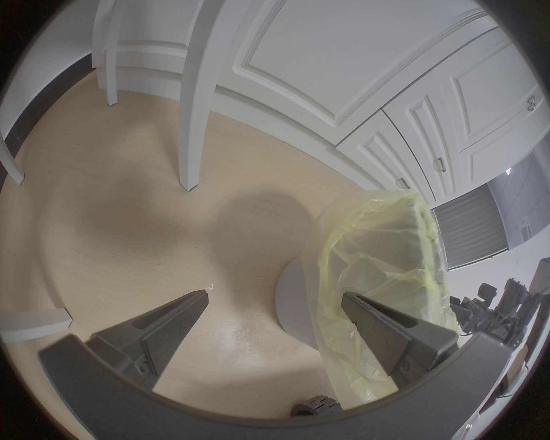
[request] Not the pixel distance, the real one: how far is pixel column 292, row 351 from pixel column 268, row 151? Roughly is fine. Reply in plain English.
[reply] My estimate is 0.48 m.
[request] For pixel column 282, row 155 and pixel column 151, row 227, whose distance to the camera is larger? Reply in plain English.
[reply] Pixel column 282, row 155 lies farther out.
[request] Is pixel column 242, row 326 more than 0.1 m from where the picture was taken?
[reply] yes
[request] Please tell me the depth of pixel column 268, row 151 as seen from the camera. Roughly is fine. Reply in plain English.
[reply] About 0.39 m from the camera.
